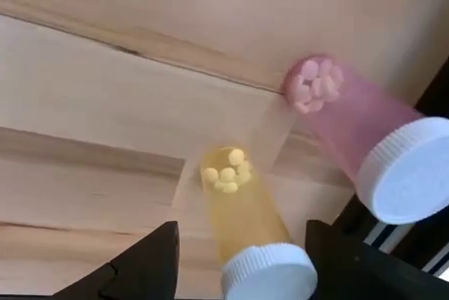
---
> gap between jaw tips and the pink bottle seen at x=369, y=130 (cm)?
The pink bottle seen at x=369, y=130 is 5.1 centimetres away.
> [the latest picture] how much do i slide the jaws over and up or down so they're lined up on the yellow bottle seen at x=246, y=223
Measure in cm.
Just 0.2 centimetres to the left and 1.1 centimetres up.
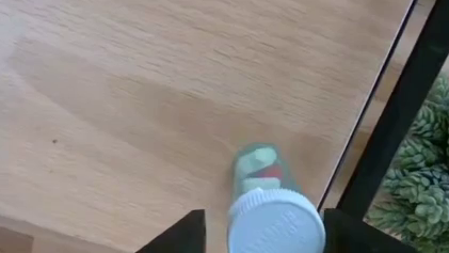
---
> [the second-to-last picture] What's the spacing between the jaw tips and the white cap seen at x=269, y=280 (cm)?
The fingertips are 3.0 centimetres from the white cap seen at x=269, y=280.
